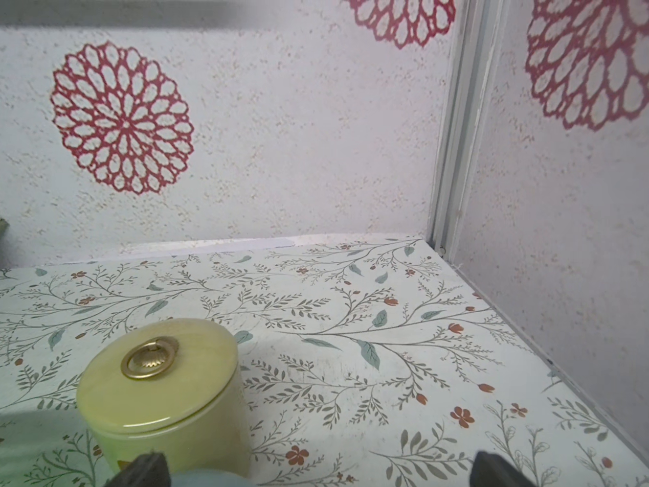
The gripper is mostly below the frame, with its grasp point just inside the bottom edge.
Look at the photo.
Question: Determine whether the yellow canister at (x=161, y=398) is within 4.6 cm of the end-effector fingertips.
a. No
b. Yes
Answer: a

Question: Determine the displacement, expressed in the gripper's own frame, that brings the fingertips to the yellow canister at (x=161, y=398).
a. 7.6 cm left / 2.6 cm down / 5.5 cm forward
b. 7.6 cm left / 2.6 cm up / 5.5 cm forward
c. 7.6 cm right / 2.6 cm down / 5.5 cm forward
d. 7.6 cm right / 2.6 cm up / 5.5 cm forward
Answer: a

